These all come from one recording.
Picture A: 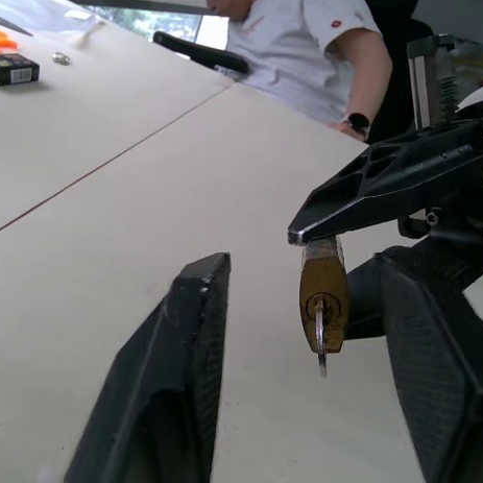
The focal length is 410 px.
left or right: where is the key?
right

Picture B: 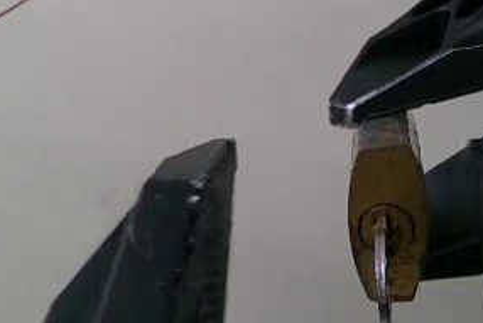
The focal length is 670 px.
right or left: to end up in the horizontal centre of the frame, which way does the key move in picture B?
left

